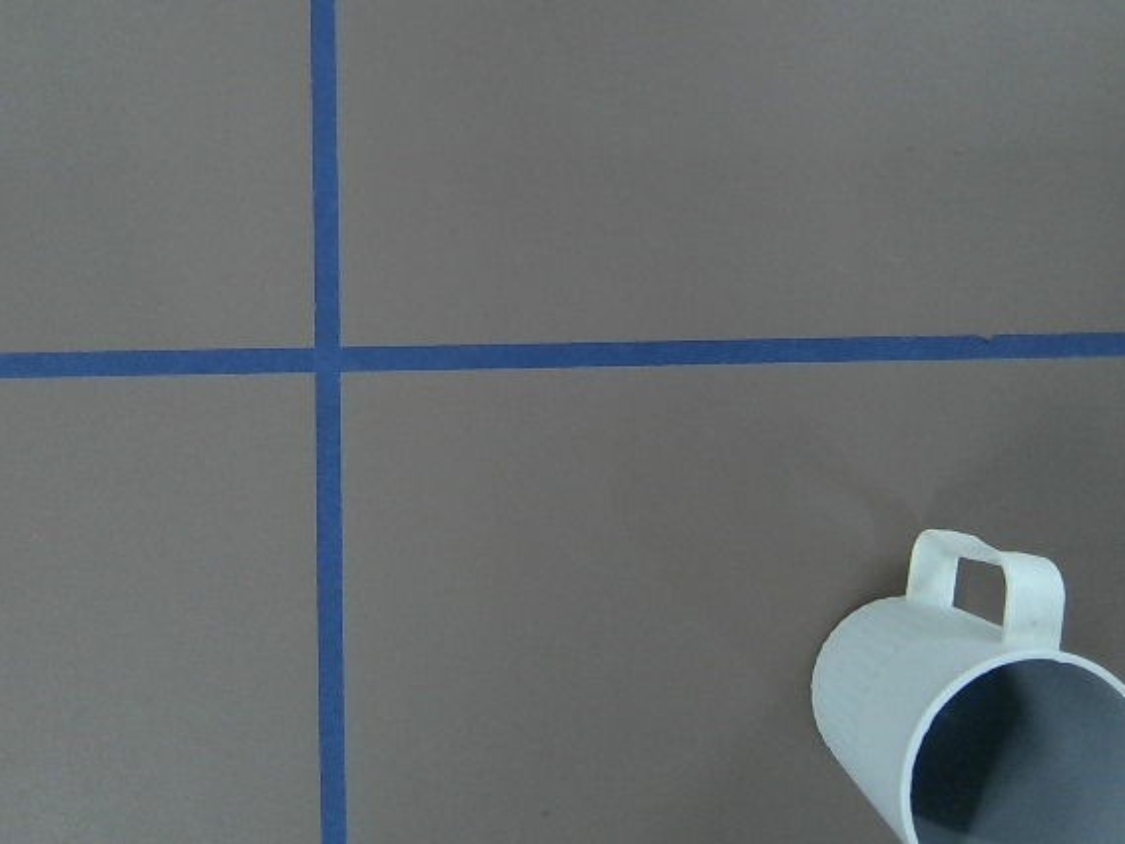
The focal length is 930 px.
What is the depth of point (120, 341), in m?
0.367
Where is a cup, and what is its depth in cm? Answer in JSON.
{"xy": [984, 735], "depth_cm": 35.9}
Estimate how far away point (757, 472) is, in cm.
37.4
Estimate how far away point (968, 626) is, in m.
0.317
